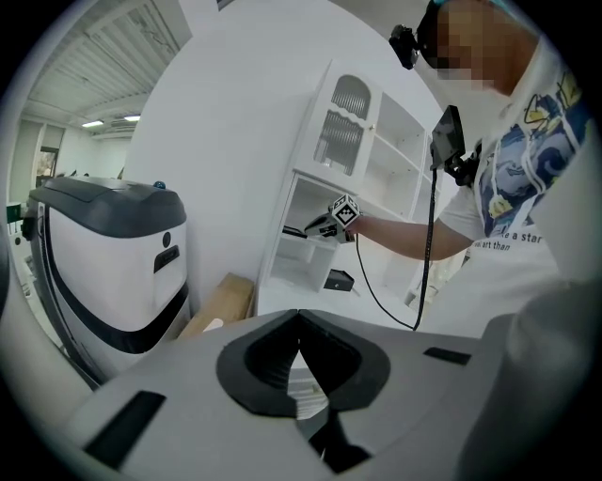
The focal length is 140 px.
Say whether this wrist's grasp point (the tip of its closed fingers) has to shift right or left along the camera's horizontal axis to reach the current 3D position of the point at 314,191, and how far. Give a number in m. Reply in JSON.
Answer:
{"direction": "right", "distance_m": 0.064}

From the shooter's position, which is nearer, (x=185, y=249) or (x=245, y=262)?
(x=185, y=249)

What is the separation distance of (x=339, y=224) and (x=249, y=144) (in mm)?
623

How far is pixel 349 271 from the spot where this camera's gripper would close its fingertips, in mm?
908

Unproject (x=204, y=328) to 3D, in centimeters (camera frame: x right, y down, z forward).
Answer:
(-30.3, 28.0, 36.0)

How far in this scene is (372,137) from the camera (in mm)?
490

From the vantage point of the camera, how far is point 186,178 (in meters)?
0.619

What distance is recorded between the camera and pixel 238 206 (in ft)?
2.308

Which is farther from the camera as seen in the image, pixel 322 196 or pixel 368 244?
pixel 368 244

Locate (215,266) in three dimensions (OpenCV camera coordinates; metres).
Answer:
(-0.494, 0.150, 0.760)

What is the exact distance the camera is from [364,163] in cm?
51.7

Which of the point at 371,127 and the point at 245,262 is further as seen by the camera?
the point at 245,262

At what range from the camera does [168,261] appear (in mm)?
391

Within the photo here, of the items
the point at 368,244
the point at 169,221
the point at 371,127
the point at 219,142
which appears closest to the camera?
the point at 169,221

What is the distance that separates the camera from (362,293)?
2.647 feet

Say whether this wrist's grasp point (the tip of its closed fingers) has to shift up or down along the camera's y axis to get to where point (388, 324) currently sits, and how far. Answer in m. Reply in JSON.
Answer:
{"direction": "down", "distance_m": 0.335}

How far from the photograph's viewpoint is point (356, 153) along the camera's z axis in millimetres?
506

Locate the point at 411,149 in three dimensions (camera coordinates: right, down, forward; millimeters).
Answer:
(688, -564, 649)

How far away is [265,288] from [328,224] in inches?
14.57

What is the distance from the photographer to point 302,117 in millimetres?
630

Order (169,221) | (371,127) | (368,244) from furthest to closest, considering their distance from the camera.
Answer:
(368,244) > (371,127) > (169,221)

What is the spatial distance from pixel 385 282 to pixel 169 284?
1.330m

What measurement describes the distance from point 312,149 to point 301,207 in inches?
13.00

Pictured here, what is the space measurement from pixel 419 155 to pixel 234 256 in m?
1.228

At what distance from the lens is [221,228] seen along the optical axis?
28.25 inches

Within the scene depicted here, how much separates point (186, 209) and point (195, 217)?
0.235ft

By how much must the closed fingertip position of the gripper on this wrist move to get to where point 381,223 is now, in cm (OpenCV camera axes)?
(22.8, -10.5, 26.6)
